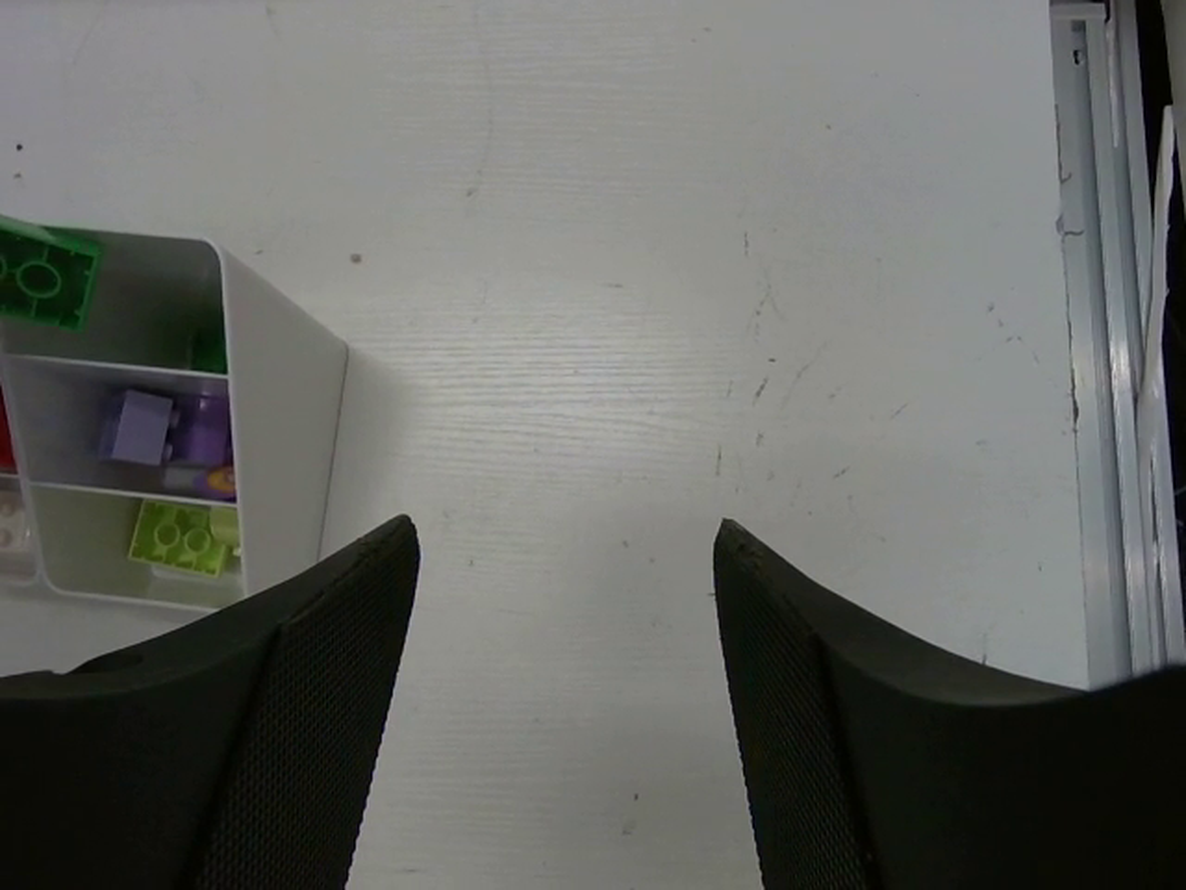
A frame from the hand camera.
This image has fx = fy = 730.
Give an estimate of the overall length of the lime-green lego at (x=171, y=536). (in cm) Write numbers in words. Five centimetres
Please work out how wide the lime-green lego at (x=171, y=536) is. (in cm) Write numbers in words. Three centimetres
